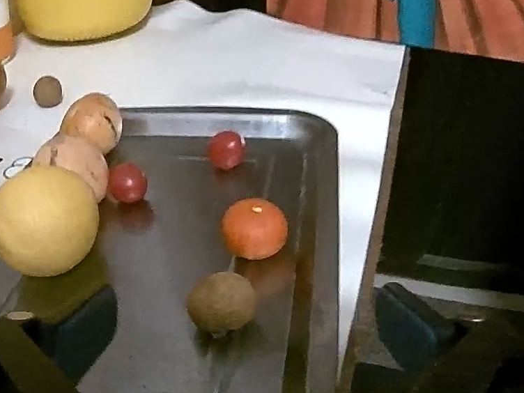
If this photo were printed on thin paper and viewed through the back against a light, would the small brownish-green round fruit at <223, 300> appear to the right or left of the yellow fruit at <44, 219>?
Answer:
left
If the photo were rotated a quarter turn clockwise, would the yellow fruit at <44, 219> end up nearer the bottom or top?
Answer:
top
